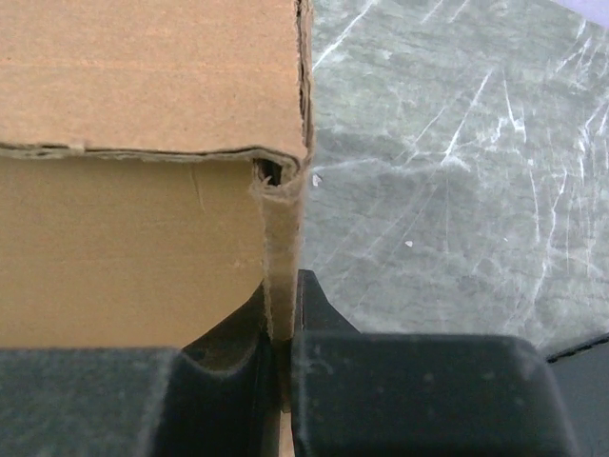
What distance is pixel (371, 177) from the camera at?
The camera is 11.4 in from pixel (371, 177).
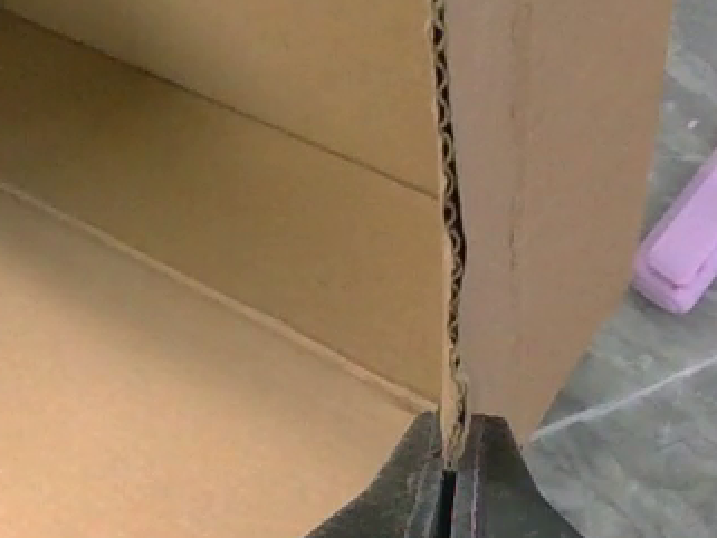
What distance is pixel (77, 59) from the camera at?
The camera is 13.2 in from pixel (77, 59).
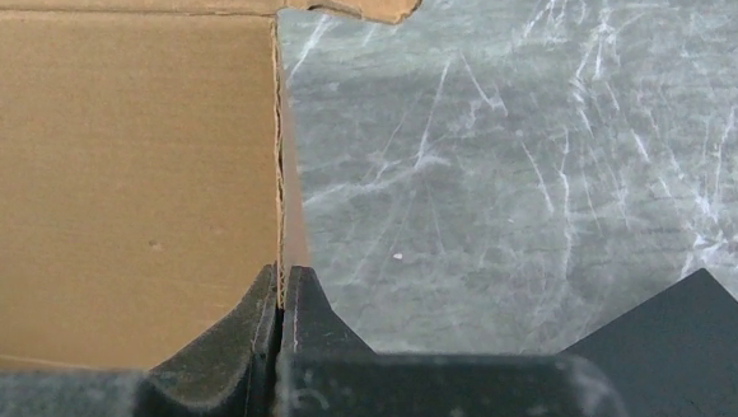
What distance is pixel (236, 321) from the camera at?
The camera is 3.9 in from pixel (236, 321).
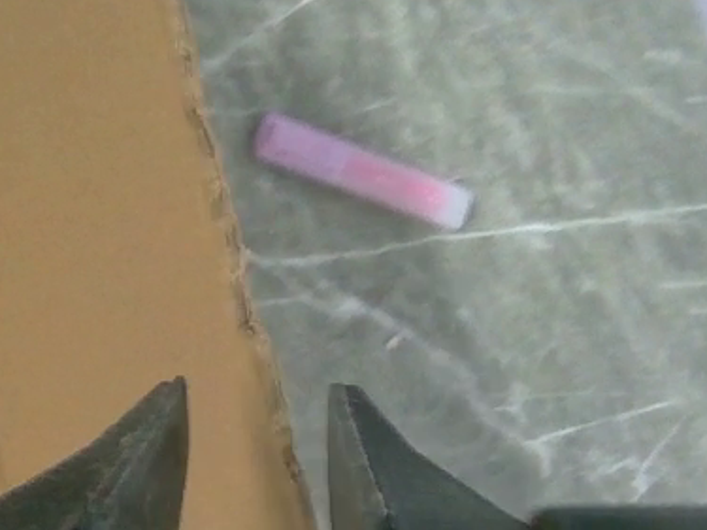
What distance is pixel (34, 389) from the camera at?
The camera is 11.0 in from pixel (34, 389).
